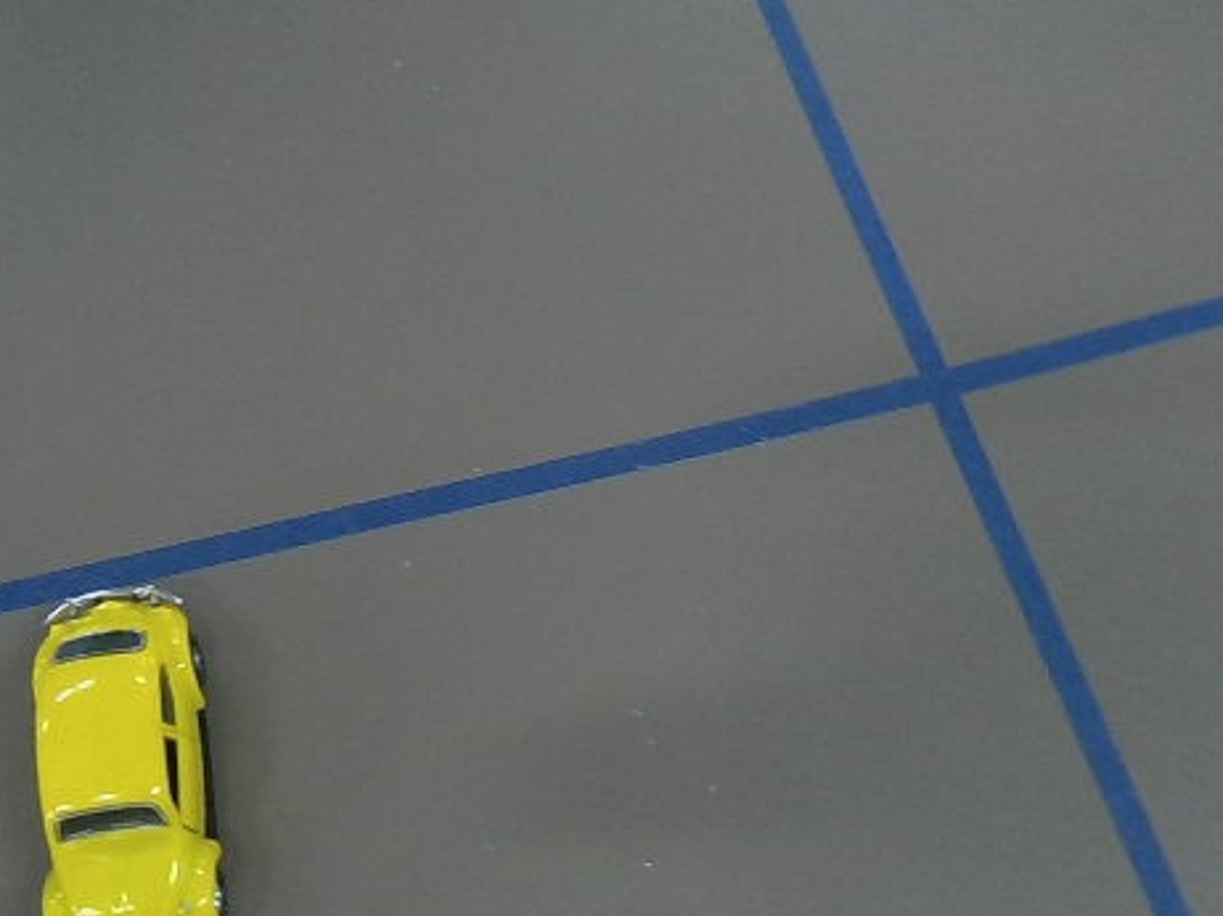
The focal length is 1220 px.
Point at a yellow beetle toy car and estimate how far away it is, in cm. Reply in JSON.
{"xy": [133, 893], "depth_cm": 32.2}
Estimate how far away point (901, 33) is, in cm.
44.2
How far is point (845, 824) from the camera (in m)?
0.346
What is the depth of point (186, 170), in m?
0.428
